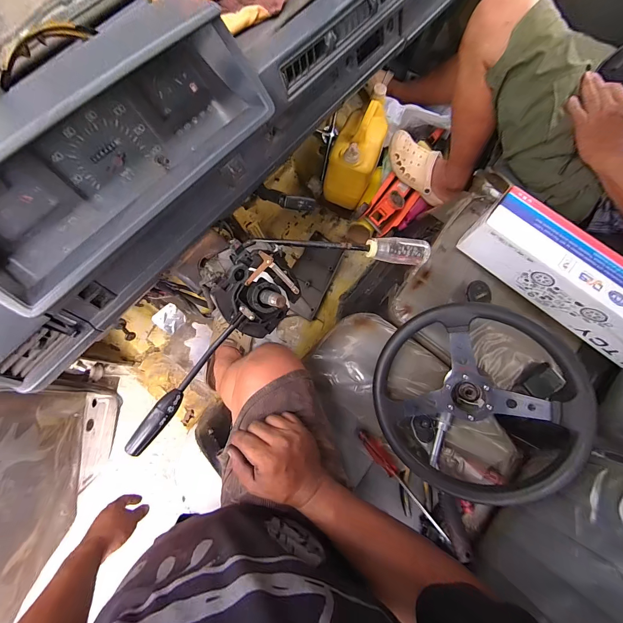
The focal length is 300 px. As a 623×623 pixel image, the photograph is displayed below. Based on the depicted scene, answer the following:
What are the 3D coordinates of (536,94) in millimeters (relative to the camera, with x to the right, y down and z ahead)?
(439, -423, 583)

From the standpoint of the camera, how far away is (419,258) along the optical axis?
508 mm

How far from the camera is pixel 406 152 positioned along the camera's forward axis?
899mm

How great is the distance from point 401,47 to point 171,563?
3.049 ft

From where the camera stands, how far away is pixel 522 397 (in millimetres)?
496

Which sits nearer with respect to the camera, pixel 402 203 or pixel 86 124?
pixel 86 124

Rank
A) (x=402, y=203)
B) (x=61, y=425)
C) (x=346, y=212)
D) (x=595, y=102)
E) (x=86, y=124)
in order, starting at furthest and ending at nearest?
(x=346, y=212), (x=402, y=203), (x=61, y=425), (x=595, y=102), (x=86, y=124)

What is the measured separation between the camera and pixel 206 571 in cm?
30.0

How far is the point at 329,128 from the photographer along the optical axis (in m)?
1.140

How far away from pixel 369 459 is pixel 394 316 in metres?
0.303

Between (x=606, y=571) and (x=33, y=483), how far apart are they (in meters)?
1.026

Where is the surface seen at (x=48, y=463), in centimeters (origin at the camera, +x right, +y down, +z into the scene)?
(-60.1, 34.8, 68.2)

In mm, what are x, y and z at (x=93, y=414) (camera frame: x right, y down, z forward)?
(-634, 300, 870)

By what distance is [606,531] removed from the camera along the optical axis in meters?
0.419

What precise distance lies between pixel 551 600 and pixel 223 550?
0.476 metres

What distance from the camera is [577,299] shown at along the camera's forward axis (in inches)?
20.59

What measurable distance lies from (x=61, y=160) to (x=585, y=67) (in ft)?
2.834

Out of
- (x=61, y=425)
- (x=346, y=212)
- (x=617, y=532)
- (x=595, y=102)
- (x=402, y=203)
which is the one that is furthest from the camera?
(x=346, y=212)

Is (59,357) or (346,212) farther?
(346,212)

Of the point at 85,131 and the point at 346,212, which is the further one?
the point at 346,212

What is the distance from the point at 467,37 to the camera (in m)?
0.607

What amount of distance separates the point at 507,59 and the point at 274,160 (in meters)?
0.491

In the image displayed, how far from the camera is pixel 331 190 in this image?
3.444ft
